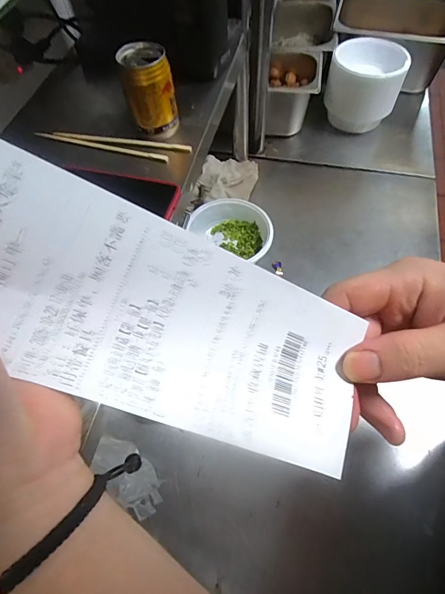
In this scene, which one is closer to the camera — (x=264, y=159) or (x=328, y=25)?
(x=264, y=159)

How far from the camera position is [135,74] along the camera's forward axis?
0.44 metres

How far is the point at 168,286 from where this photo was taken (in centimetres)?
15.1

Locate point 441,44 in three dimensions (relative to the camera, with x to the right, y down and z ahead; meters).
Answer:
(0.528, -0.609, 0.878)

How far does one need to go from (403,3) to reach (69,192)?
1.32m

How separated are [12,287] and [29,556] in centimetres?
8.5

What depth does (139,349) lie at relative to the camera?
0.15m

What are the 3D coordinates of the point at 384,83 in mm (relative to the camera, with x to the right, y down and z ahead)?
(353, -464, 794)

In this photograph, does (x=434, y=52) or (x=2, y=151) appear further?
(x=434, y=52)

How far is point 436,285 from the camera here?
0.18m

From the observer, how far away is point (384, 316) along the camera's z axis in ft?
0.63

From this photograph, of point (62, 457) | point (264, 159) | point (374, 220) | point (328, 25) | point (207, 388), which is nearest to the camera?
point (62, 457)

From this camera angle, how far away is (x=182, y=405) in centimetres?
14.4

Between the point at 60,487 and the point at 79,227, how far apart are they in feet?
0.29

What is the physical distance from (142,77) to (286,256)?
406 mm

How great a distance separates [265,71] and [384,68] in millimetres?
325

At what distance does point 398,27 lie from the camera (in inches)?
44.63

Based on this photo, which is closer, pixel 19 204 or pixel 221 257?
pixel 19 204

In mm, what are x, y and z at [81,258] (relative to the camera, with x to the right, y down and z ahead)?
(-53, -14, 138)

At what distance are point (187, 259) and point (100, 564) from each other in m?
0.11

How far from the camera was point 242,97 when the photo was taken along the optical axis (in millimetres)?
729

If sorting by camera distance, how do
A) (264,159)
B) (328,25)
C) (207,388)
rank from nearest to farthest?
(207,388) < (264,159) < (328,25)

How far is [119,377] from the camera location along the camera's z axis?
0.455 ft
